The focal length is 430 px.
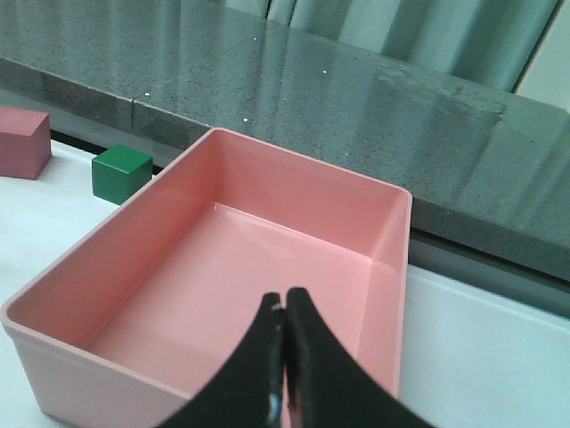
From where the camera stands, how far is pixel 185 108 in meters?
0.542

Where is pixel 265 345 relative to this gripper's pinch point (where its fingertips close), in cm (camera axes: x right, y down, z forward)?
(-0.5, -0.4, -3.2)

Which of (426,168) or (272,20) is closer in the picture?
(426,168)

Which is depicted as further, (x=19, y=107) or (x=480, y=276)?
(x=19, y=107)

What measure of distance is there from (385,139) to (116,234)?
393 millimetres

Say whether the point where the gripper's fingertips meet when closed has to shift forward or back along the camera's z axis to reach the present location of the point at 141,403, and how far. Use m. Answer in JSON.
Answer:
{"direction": "forward", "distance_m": 0.136}

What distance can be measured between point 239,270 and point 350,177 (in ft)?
0.513

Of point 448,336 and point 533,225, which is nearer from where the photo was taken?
point 448,336

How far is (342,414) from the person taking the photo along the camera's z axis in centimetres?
6.3

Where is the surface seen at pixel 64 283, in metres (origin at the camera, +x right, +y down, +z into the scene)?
(-0.153, 0.054, 0.301)

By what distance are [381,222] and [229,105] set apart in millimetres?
255

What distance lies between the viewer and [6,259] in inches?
16.16

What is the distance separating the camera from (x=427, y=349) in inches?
16.99

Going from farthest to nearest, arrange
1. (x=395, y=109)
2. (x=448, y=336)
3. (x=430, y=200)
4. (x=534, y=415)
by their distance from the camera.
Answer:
(x=395, y=109), (x=430, y=200), (x=448, y=336), (x=534, y=415)

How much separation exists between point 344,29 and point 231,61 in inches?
14.74

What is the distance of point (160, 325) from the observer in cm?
37.8

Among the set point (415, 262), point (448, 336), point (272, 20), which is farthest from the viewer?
point (272, 20)

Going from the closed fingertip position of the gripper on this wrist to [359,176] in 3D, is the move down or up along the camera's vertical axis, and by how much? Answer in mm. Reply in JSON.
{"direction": "up", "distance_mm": 63}

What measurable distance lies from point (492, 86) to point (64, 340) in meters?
0.951

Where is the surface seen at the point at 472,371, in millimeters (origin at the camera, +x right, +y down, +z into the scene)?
(176, 159, 421)

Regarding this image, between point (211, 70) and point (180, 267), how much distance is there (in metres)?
0.361

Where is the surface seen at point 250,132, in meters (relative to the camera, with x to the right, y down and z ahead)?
(-0.046, -0.087, 0.527)

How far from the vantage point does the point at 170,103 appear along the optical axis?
541mm

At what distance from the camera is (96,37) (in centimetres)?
68.6

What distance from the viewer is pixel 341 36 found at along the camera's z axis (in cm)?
100.2

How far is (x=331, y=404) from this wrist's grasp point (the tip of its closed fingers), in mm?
52

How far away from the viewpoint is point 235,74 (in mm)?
695
